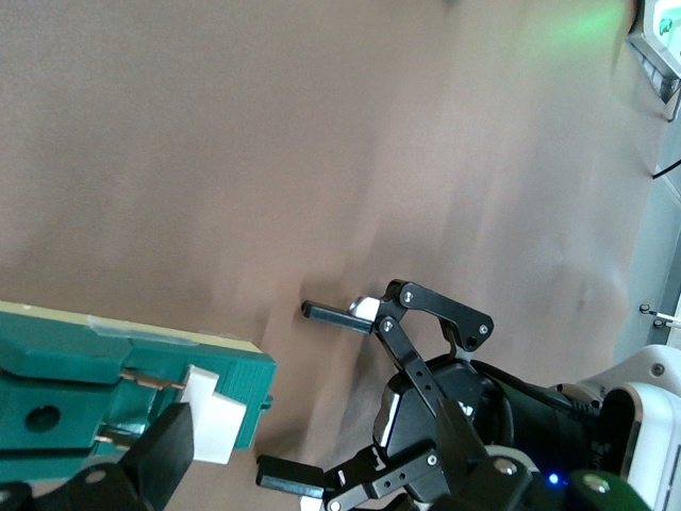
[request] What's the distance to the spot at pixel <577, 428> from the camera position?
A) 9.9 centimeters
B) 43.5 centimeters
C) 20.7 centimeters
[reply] C
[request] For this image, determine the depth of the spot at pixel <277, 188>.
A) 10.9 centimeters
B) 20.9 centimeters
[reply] B
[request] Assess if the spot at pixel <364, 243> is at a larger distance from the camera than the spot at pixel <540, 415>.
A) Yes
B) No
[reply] A
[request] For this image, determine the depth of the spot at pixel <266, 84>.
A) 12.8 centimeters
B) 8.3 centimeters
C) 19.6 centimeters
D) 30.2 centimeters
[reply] C
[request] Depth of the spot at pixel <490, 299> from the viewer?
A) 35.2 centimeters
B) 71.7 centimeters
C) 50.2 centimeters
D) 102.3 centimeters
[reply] A
